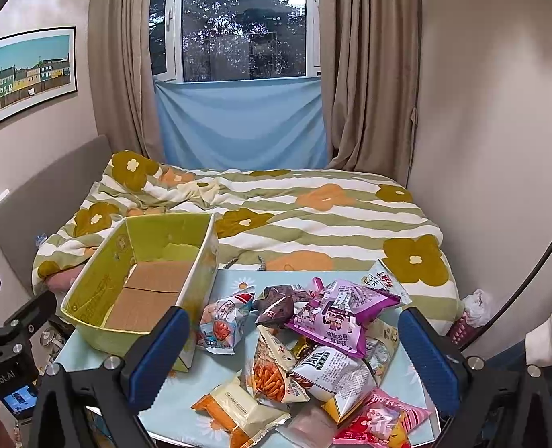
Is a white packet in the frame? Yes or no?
yes

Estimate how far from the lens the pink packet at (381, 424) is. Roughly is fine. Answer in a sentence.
The pink packet at (381, 424) lies at roughly 209 mm from the camera.

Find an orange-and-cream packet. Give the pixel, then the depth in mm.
(236, 412), 251 mm

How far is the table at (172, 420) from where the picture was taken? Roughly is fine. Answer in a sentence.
The distance from the camera to the table at (172, 420) is 267 mm.

